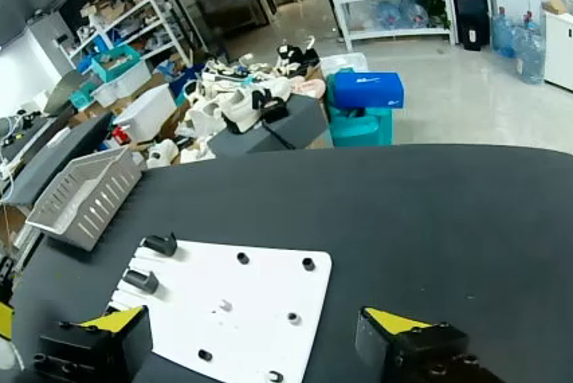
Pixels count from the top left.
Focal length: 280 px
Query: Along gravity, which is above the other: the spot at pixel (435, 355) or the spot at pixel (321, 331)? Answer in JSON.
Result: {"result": "spot at pixel (435, 355)"}
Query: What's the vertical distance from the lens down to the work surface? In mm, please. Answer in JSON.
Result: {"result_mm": 266}
